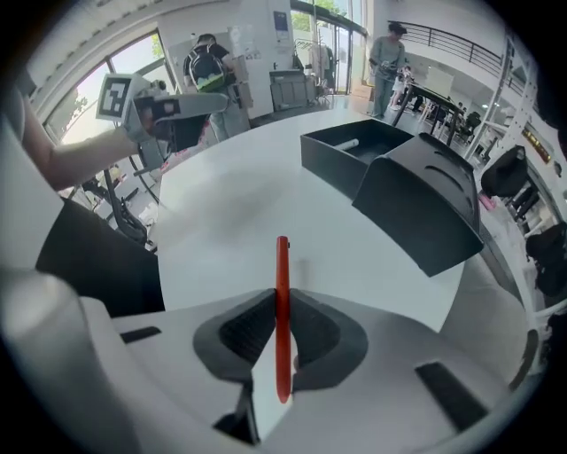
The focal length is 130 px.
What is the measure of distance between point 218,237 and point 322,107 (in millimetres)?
3304

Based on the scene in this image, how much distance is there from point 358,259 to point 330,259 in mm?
33

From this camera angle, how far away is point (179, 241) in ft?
0.595

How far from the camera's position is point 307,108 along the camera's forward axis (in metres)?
2.183

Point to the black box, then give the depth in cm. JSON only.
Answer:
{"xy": [351, 150], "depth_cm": 25.3}

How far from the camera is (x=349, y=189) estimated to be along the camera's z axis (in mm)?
175

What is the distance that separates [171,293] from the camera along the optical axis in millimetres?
139

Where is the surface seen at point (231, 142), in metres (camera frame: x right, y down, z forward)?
(-0.153, -0.248, 0.350)

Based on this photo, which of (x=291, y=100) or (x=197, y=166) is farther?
(x=291, y=100)

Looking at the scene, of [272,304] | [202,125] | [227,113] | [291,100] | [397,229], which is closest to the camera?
[272,304]

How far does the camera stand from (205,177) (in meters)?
0.263

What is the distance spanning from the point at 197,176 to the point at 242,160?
11.6 centimetres

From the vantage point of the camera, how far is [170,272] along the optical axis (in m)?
0.155

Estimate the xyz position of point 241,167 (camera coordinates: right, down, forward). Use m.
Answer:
(-0.087, -0.122, 0.263)

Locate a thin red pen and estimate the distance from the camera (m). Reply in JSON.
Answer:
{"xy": [281, 293], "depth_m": 0.105}

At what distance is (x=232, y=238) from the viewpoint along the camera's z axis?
17.4 centimetres

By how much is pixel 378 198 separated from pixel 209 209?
0.808 ft

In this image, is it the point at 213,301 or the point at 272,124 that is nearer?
the point at 213,301

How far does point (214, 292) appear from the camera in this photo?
5.42 inches
